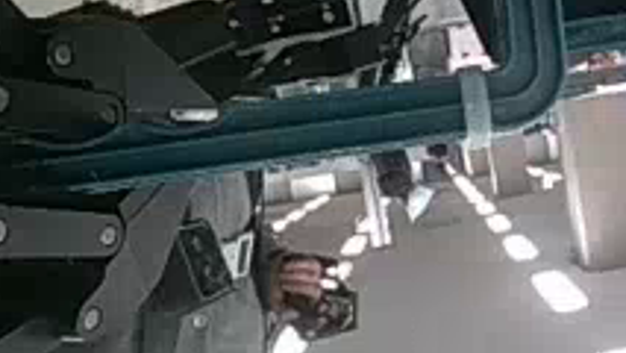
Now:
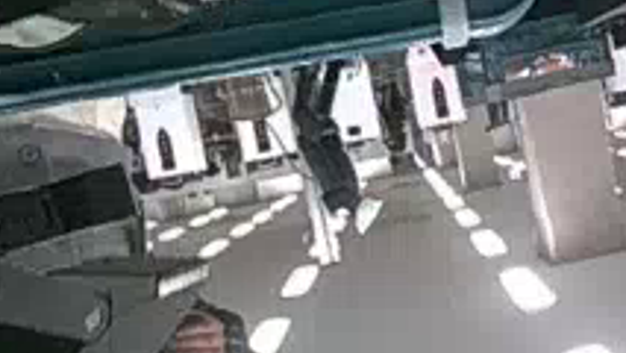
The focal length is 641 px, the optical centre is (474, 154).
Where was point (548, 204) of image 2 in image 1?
[583, 208]
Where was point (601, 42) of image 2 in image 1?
out of view
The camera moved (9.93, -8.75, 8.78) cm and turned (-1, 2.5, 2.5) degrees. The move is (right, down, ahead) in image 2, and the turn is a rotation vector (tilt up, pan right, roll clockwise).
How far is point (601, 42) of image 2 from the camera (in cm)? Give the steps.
In image 1: out of view, so can't triangulate
Estimated depth ≈ 233.1 cm
